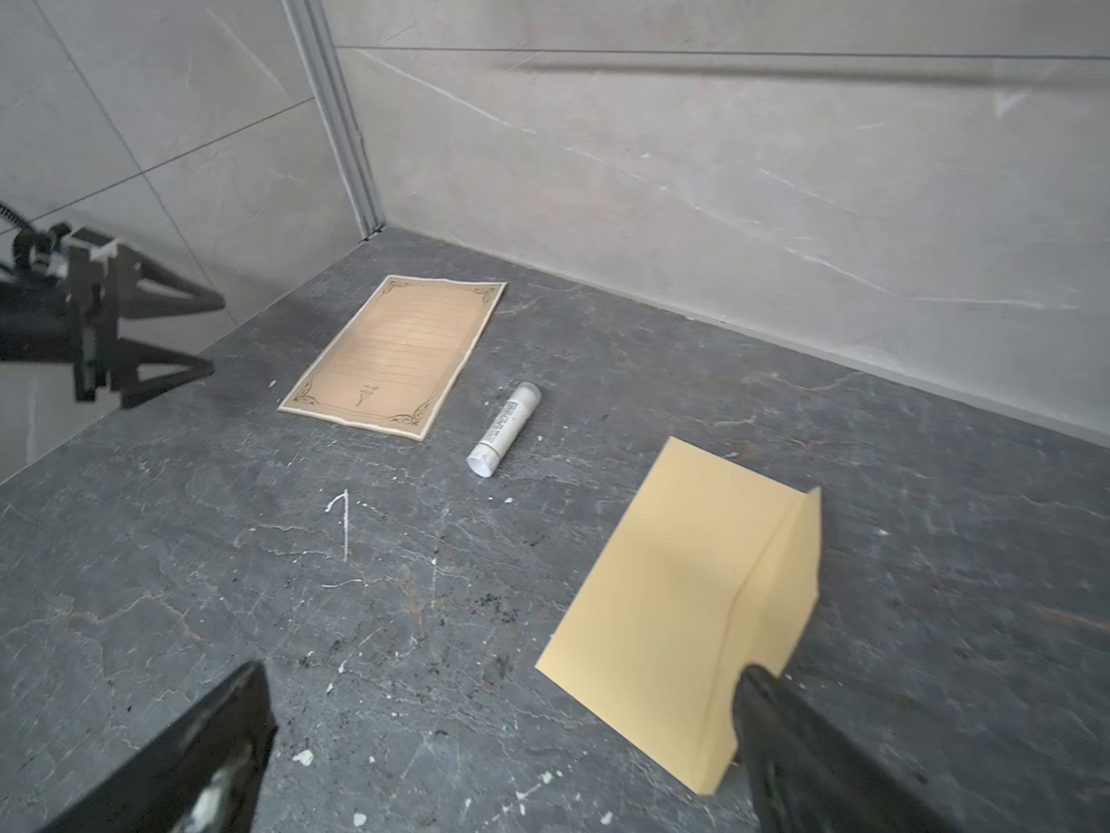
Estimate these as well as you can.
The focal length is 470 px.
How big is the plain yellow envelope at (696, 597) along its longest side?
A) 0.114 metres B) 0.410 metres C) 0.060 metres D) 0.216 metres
D
